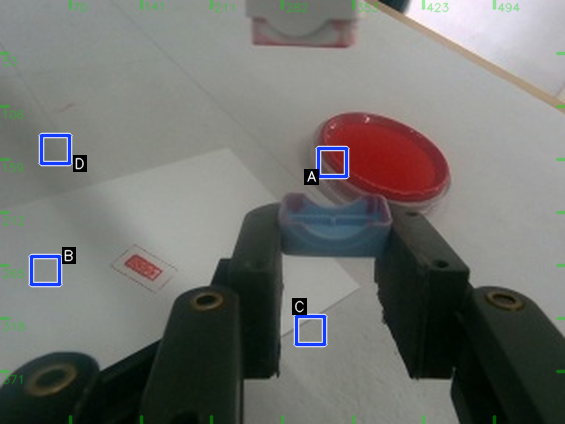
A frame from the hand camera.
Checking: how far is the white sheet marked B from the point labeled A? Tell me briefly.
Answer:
About 0.134 m.
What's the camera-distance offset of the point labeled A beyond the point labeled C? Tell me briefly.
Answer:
Approximately 0.055 m.
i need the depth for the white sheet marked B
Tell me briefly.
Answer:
About 0.146 m from the camera.
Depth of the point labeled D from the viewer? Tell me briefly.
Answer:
0.191 m.
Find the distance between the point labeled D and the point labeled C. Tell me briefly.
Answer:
Close to 0.145 m.
